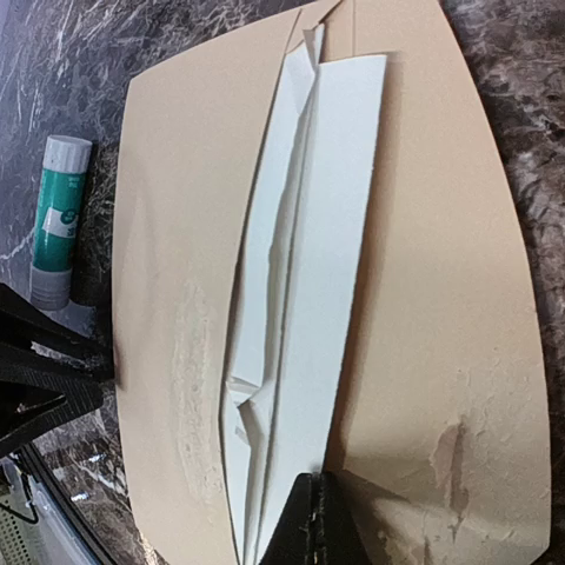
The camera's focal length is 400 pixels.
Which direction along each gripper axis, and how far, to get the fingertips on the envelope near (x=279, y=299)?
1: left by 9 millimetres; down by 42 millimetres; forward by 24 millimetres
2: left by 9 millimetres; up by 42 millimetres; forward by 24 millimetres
2

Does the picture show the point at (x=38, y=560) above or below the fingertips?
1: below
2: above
1

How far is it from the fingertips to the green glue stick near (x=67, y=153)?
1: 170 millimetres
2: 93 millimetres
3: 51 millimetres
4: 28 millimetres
1

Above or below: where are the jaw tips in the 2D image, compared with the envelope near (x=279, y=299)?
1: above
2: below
2

